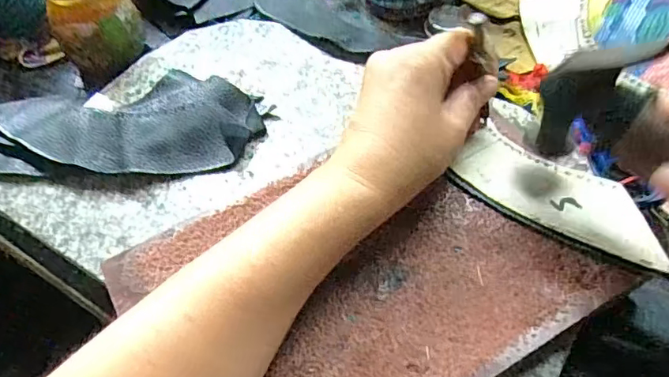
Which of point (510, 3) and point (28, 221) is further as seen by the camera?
point (510, 3)

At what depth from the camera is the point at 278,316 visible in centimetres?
24.7

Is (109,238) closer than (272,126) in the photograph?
Yes

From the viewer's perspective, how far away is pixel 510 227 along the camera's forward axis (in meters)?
0.312

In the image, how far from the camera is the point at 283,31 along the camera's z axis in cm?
48.3

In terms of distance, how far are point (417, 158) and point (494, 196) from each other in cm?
7.1

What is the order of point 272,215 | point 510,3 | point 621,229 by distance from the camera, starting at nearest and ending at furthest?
point 272,215 → point 621,229 → point 510,3

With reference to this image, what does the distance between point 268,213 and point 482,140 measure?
160 millimetres

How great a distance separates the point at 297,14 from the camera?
50.7 centimetres

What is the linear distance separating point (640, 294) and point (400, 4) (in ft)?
1.062

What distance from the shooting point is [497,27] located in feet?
1.588

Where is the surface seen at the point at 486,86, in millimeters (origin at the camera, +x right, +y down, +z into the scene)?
(91, -61, 321)

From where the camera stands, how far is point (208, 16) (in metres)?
0.514

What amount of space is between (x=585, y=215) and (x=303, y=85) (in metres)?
0.237

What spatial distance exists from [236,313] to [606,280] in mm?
200

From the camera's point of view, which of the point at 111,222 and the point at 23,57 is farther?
the point at 23,57

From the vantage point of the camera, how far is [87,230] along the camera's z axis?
365 millimetres

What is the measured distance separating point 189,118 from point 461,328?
0.246 metres

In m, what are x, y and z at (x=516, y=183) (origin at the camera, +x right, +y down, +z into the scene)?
(0.113, -0.003, 0.326)

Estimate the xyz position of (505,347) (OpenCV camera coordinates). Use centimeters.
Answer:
(8.9, 8.2, 26.8)

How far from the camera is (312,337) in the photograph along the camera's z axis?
0.281 meters

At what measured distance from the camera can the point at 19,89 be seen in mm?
487

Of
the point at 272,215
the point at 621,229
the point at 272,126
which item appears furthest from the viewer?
the point at 272,126
